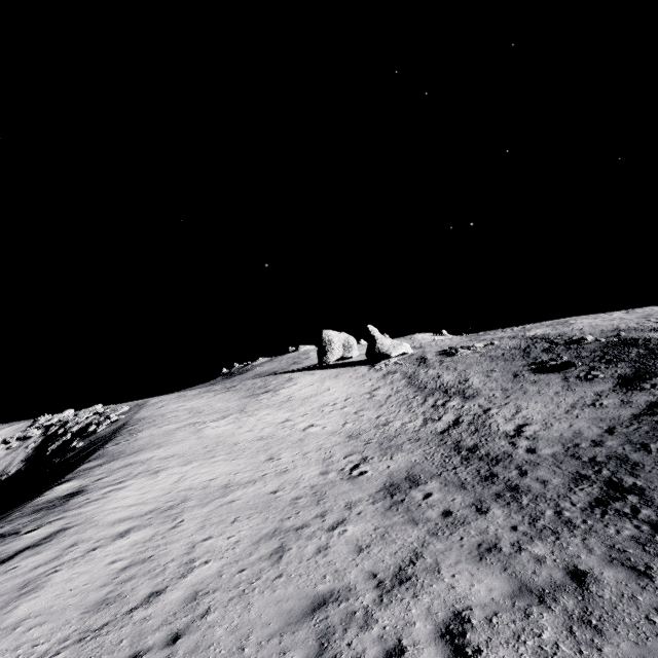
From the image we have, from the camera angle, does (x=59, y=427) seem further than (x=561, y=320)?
No

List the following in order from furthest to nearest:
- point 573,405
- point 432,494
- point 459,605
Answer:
point 573,405 > point 432,494 > point 459,605

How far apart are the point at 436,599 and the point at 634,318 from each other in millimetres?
49896

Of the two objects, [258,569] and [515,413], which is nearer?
[258,569]

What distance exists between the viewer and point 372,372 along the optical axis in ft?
145

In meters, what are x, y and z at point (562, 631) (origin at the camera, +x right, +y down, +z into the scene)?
(3.69, 4.78, 5.19)

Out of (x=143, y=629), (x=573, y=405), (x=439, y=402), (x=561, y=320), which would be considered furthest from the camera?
(x=561, y=320)

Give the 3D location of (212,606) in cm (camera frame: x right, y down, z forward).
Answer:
(-251, 595, 707)

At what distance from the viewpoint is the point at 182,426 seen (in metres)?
28.8

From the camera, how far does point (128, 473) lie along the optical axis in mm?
18297

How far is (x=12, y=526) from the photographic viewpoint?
12.8m

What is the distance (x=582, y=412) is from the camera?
757 inches

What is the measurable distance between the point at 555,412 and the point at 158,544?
21952mm

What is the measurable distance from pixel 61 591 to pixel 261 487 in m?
7.86

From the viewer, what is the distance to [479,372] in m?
34.6

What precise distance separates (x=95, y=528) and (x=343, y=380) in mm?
32647

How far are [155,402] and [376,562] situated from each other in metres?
41.9

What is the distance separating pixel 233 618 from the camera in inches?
259

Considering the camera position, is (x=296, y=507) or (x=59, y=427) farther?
(x=59, y=427)

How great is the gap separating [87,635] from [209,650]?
286 centimetres

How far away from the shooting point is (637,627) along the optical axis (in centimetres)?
503

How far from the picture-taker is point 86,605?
7566 millimetres

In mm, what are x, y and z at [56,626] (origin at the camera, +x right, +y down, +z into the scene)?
(-5746, 6266, 6926)
